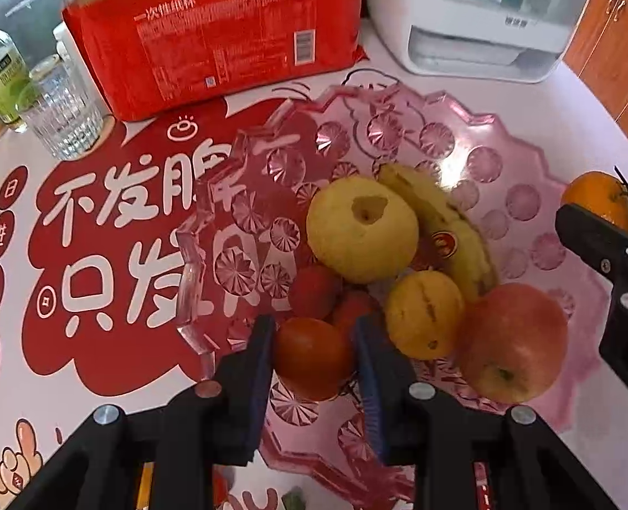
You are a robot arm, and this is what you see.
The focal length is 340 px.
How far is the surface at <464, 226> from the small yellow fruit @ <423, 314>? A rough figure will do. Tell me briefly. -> Roughly 73 mm in a straight line.
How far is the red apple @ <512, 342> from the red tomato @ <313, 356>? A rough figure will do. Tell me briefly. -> Roughly 104 mm in a straight line.
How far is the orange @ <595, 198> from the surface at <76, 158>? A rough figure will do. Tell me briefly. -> Roughly 427 mm in a straight line.
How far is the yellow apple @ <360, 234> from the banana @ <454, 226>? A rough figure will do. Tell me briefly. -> Roughly 70 mm in a straight line.
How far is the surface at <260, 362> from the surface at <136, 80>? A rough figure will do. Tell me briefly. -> Roughly 296 mm in a straight line.
